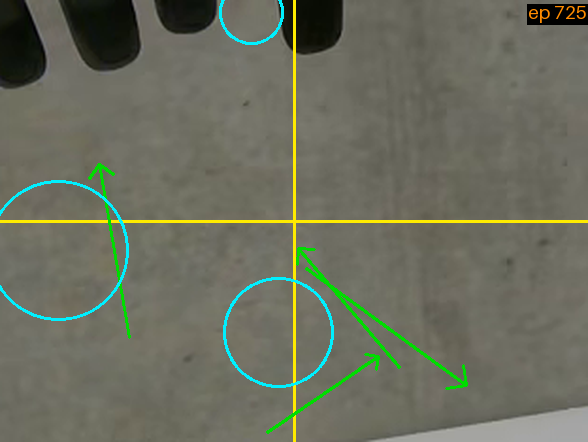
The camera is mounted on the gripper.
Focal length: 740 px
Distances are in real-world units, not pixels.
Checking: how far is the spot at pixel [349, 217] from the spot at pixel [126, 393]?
250 mm
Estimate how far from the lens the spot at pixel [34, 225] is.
629 mm
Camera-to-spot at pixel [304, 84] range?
658 mm
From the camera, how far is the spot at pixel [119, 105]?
635 mm
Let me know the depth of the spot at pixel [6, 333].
629 mm
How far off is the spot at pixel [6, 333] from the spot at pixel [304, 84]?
332 mm
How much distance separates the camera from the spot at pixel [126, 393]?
647 mm
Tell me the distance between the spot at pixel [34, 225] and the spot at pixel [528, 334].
462 mm
